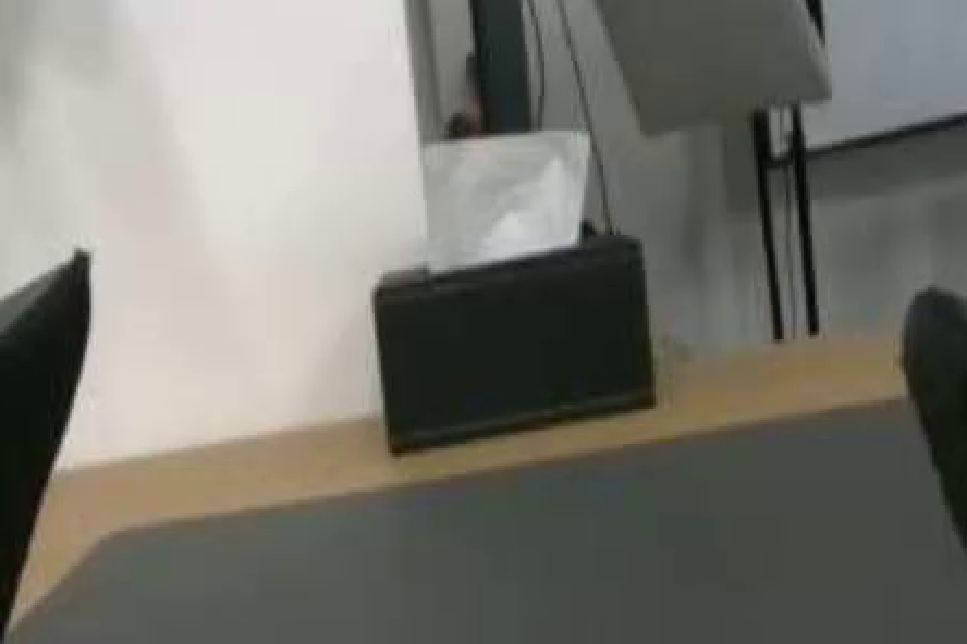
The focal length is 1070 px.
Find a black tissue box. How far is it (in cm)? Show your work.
Position in the image: (541, 340)
Edge pixels: (381, 366), (647, 318)
Apparent size = √((647 - 381)² + (366 - 318)²) = 270 px
Physical size ≈ 19.4 cm
Distance from the camera = focal length · physical size / apparent size = 1070 · 19.4 / 270 = 76.9 cm
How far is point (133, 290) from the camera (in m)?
0.959
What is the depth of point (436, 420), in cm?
78.0
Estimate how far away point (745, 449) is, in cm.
63.0
